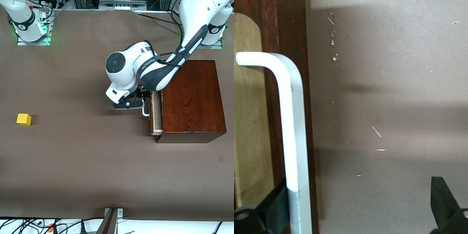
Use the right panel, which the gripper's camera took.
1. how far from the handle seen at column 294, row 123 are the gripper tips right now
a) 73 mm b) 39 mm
a) 73 mm
